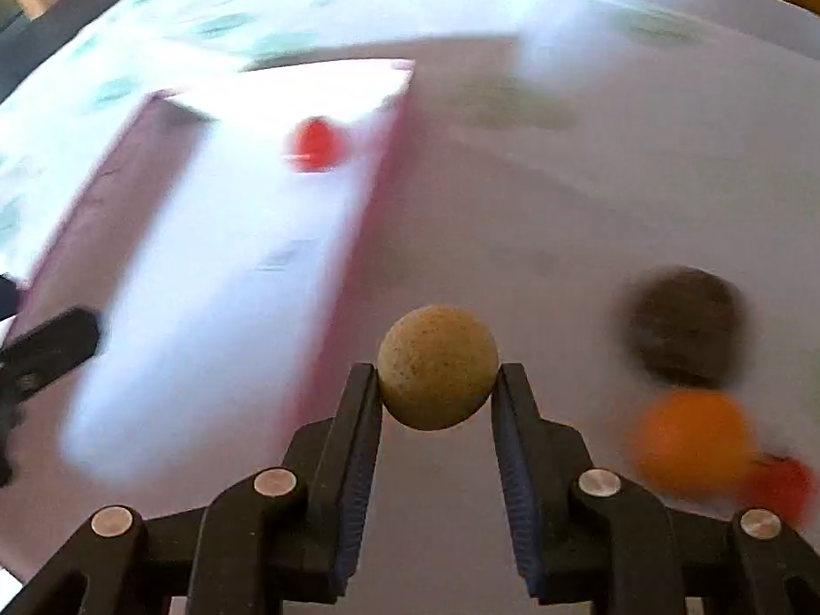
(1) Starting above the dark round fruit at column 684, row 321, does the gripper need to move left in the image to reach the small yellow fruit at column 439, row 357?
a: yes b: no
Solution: a
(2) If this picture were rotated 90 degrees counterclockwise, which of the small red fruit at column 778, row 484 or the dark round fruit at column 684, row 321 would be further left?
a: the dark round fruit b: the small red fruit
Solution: a
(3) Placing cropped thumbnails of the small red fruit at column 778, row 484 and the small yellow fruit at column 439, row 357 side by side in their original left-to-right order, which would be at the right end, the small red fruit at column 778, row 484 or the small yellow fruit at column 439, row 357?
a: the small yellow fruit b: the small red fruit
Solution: b
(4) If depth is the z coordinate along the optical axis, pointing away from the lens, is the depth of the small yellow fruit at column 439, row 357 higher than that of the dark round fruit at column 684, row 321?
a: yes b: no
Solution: b
